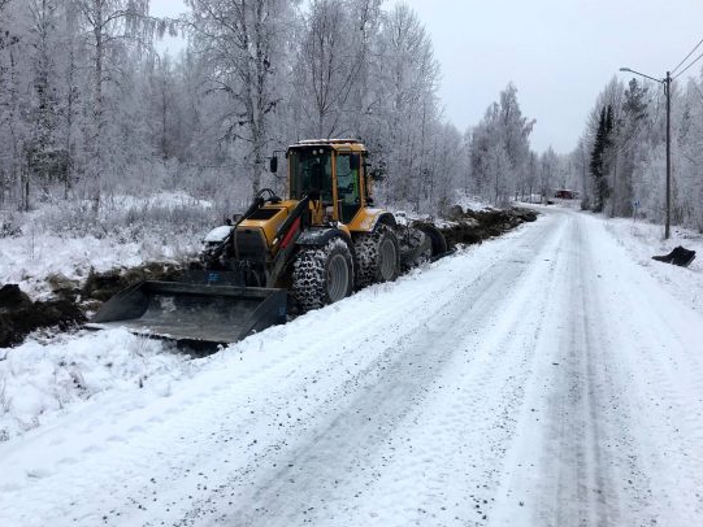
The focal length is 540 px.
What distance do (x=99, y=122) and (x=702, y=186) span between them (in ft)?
99.0

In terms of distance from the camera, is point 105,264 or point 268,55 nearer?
point 105,264

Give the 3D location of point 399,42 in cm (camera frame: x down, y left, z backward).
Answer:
(-1271, -276, -3098)

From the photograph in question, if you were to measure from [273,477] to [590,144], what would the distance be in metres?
81.6

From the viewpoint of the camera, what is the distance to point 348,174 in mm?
10554

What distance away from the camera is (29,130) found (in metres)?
22.4

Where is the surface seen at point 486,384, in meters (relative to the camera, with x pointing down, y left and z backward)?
(1.18, -1.31, -5.26)

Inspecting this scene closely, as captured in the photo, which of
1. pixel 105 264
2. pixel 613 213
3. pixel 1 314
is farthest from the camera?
pixel 613 213

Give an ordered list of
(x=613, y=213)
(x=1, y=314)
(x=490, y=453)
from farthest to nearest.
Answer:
(x=613, y=213)
(x=1, y=314)
(x=490, y=453)

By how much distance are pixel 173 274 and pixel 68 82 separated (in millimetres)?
18195

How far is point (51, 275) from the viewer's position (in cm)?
925

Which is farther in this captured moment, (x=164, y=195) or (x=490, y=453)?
(x=164, y=195)

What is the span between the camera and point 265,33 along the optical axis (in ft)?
53.0

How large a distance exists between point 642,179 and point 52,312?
52461mm

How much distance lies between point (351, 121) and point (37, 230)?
43.6 feet

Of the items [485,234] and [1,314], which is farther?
[485,234]

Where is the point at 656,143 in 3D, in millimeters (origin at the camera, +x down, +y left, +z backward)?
(-12696, -32240, -57434)

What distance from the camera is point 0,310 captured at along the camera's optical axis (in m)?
7.48

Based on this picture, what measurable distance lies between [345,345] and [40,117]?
23372mm

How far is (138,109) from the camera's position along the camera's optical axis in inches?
1274

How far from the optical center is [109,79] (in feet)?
55.7

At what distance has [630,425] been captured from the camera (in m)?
4.48

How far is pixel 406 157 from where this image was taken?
30.7 meters
